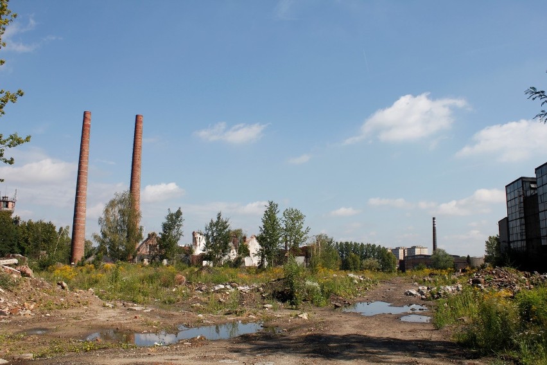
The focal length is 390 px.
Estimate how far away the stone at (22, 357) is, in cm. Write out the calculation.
Edge pixels: (14, 357), (33, 356)
True size ≈ 34.7 cm
Apparent size = √((33 - 14)² + (357 - 356)²) = 19 px
Depth = focal length · true size / apparent size = 390 · 34.7 / 19 = 712.3 cm
